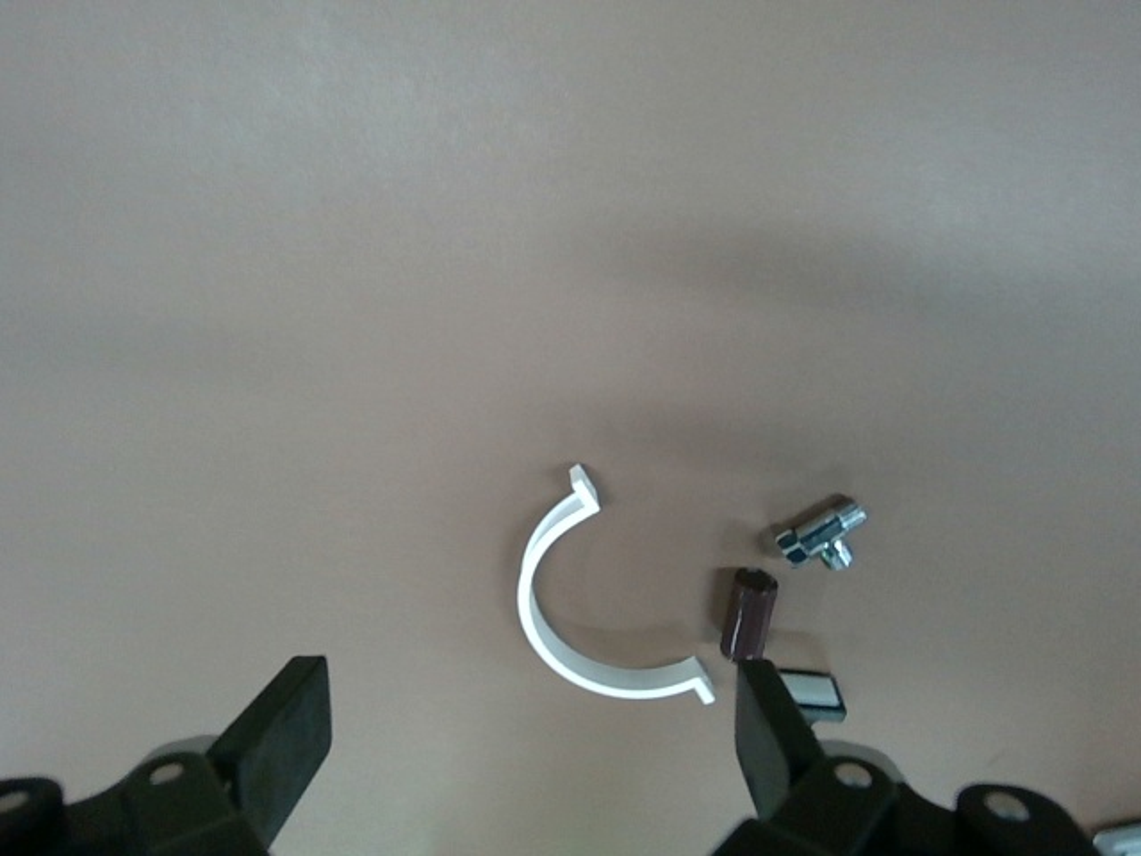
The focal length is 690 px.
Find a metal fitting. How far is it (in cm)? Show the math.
Pixel: (817, 539)
Opposite edges: (793, 563), (866, 518)
Apparent size = √((866 − 793)² + (563 − 518)²) = 86 px
Real size ≈ 5.5 cm
Distance from the camera = focal length × real size ÷ apparent size = 690 × 5.5 ÷ 86 = 44.1 cm
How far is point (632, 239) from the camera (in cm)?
40.1
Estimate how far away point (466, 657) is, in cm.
50.6
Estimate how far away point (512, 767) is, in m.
0.542
